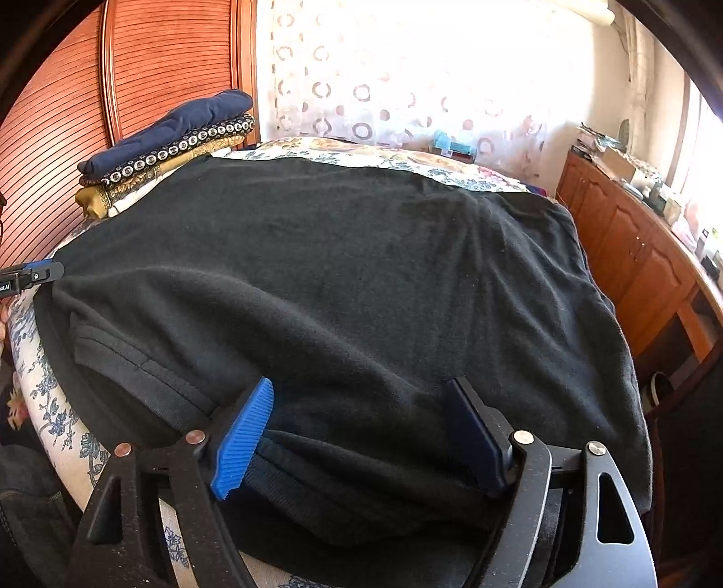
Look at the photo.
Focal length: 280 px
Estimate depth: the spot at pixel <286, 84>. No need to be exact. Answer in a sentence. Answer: Its depth is about 1560mm.
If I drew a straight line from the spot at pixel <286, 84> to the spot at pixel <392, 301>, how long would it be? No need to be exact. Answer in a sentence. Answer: I'd say 2258mm.
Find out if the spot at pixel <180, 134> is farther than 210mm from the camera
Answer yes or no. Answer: Yes.
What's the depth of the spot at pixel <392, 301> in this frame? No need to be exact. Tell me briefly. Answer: Roughly 159mm from the viewpoint.
